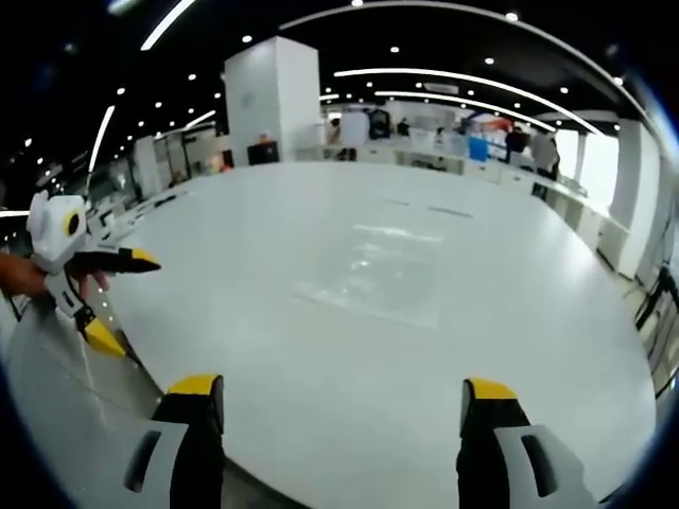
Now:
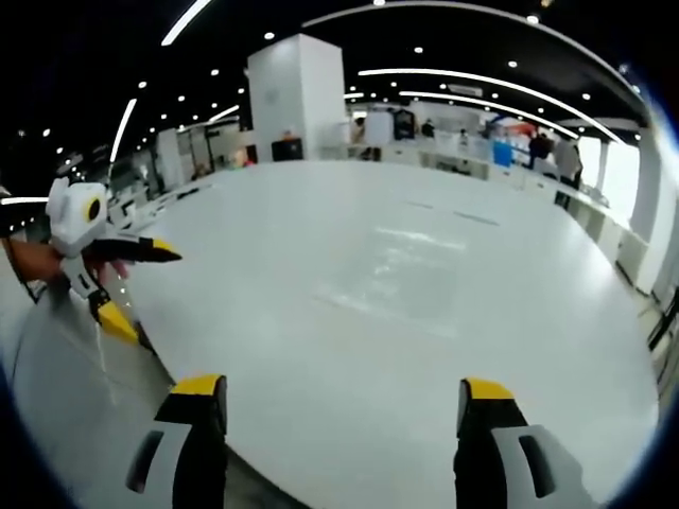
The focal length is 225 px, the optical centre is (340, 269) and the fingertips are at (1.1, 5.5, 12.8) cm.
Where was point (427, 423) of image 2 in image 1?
[420, 421]
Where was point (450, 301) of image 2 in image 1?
[429, 293]
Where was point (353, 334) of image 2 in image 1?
[335, 330]
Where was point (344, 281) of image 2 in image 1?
[322, 279]
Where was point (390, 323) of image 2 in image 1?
[370, 318]
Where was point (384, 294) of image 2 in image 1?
[363, 289]
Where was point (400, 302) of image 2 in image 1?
[379, 297]
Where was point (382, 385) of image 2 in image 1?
[368, 381]
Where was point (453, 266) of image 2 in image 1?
[431, 260]
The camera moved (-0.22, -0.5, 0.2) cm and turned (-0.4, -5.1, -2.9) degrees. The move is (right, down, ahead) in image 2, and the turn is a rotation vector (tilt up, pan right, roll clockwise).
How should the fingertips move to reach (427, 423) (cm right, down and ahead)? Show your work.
Match in image 1: (420, 421)
Lens distortion: too large to triangulate
Depth by eye ≈ 14.0 cm
Right of the camera ≈ 7.0 cm
Down from the camera ≈ 12.5 cm
Offset = (right, down, depth) - fingertips = (7.0, 12.5, 14.0) - (1.1, 5.5, 12.8) = (5.9, 7.0, 1.2) cm
Between the fingers? no
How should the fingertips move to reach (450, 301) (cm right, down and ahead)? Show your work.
Match in image 1: (429, 293)
Lens distortion: small
Corrected for the turn = (429, 293) rotated by (0.4, 5.1, 2.9) degrees = (452, 298)
Shift in y = 298 - 301 = -3 px, too small to triangulate
Depth by eye ≈ 25.0 cm
Right of the camera ≈ 13.5 cm
Down from the camera ≈ 3.9 cm
Offset = (right, down, depth) - fingertips = (13.5, 3.9, 25.0) - (1.1, 5.5, 12.8) = (12.4, -1.6, 12.2) cm
Between the fingers? no
